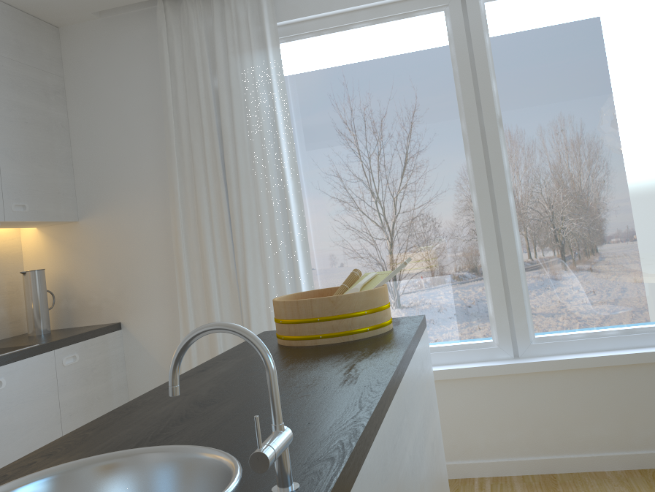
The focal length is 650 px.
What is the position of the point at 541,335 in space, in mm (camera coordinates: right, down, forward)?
(1077, 446, 3292)

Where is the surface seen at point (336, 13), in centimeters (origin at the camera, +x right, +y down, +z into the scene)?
(5, -126, 341)

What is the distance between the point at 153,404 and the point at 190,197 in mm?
2205

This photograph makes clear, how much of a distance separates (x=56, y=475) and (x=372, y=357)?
0.79 metres

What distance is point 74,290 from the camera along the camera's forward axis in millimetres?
3764

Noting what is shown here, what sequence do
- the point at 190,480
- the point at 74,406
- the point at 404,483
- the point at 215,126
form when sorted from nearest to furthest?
the point at 190,480 < the point at 404,483 < the point at 74,406 < the point at 215,126

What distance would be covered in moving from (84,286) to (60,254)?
0.24m

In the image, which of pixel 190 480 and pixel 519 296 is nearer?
pixel 190 480

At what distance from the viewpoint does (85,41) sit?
3703mm

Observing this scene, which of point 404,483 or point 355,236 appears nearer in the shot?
point 404,483

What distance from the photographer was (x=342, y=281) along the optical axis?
351 cm

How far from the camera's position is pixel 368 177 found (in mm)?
3455

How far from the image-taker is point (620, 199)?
3.18 meters

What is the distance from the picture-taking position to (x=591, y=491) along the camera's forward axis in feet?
9.70

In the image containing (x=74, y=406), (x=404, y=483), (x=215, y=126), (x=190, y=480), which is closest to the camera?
(x=190, y=480)

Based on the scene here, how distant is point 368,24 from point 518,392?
2.05m

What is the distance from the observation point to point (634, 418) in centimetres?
312

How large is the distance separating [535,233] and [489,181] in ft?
1.15

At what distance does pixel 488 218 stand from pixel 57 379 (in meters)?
2.24

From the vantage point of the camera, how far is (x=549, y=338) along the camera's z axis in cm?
327

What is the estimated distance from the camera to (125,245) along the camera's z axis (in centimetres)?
368

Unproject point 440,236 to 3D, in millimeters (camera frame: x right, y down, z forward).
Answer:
(592, -51, 3384)
